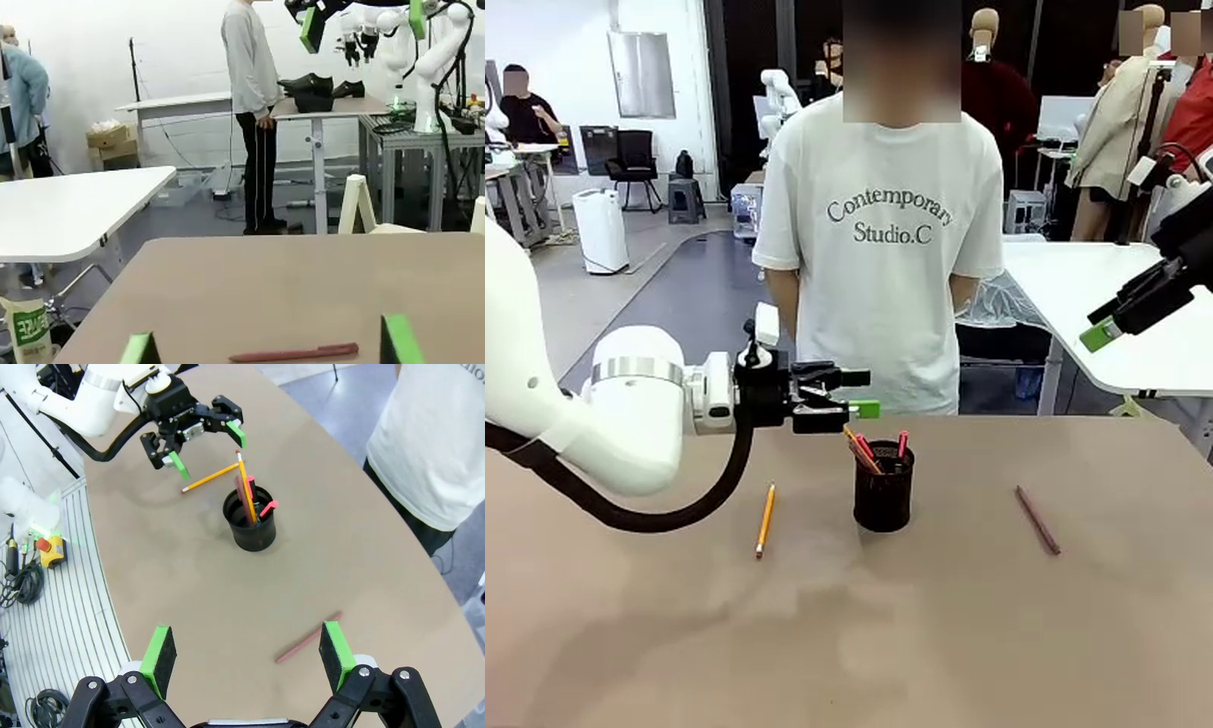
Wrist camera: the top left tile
Guess how far the bag seen at <29, 334> is from the lens. Answer in meters. Answer in JSON.
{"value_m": 1.56}
Tell which is farther away: the point at <425, 331> or the point at <216, 195>. Answer in JSON.
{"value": "point at <216, 195>"}
what depth is the point at <81, 75> at
Answer in meters. Answer in JSON.
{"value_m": 4.14}
What is the distance between the camera and the point at <343, 172>? Answer in meters. Answer in JSON.
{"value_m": 3.90}
How far does the camera sit from the point at <139, 146>? Answer in meters. Answer in JSON.
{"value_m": 4.09}
Estimate the true distance between the bag seen at <29, 334> and the point at <425, 331>. Answer in meters. Answer in JSON.
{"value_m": 1.62}
From the point at <48, 198>, how far is the point at <1, 320>? Answer in meters. Answer in JSON.
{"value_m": 1.56}
